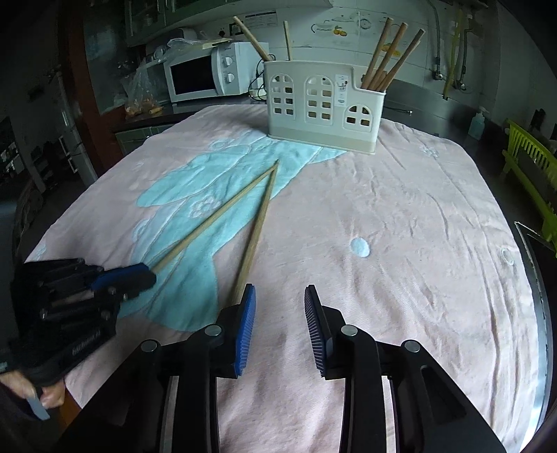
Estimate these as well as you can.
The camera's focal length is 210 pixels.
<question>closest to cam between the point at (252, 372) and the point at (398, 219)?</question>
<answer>the point at (252, 372)</answer>
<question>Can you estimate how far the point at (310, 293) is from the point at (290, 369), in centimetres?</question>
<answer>~5.8 centimeters</answer>
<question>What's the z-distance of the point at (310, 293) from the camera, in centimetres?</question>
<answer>~11.4 centimeters</answer>
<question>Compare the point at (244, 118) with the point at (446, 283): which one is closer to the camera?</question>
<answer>the point at (446, 283)</answer>
